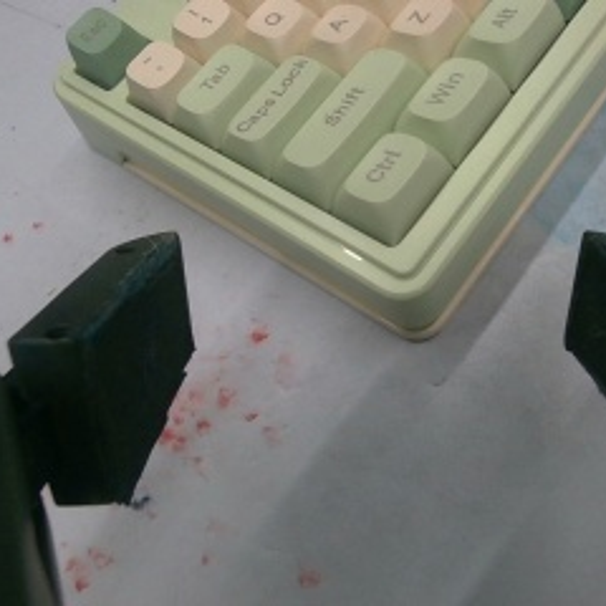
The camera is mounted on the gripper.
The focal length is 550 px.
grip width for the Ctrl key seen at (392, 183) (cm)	2.2
